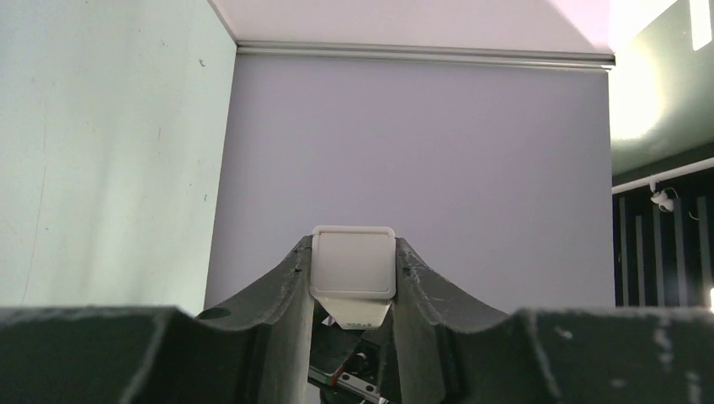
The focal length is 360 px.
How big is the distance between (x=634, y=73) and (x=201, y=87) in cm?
180.9

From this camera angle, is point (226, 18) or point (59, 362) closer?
point (59, 362)

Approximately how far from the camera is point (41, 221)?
0.397 m

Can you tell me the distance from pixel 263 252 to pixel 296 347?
80.7cm

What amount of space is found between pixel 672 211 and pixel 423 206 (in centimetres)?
224.0

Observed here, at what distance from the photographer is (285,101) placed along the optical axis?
0.935 meters

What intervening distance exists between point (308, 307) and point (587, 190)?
0.960m

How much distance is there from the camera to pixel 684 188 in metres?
2.180

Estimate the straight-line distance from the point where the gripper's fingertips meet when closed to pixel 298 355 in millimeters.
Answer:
57

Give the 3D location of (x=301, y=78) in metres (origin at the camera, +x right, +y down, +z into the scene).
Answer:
(-0.153, -0.323, 0.945)

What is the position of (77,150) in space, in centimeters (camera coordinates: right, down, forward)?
(-34.5, -6.4, 43.9)

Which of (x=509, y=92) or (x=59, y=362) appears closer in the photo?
(x=59, y=362)

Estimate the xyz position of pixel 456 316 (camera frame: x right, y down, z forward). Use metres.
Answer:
(0.020, 0.023, 0.073)

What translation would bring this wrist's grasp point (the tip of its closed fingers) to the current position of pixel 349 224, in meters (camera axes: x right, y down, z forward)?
(-0.022, 0.034, 0.731)

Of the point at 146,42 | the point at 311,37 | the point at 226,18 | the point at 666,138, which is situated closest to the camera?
the point at 146,42

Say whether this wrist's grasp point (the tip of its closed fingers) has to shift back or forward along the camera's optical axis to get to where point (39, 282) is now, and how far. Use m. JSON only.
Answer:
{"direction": "forward", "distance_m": 0.250}

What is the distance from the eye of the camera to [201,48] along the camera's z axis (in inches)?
28.47

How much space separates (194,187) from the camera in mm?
727

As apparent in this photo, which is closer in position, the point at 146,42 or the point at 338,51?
the point at 146,42

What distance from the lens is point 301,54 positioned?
94.6 cm

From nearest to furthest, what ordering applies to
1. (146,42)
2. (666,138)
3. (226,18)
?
1. (146,42)
2. (226,18)
3. (666,138)

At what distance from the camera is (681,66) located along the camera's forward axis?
1532mm

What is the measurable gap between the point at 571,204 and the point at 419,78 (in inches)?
19.33

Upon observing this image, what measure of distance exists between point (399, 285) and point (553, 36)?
964 mm

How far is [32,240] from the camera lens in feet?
1.272

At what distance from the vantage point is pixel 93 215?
46.8 cm

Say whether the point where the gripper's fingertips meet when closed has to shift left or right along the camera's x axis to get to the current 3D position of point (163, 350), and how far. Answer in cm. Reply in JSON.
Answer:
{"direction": "left", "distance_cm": 1.9}
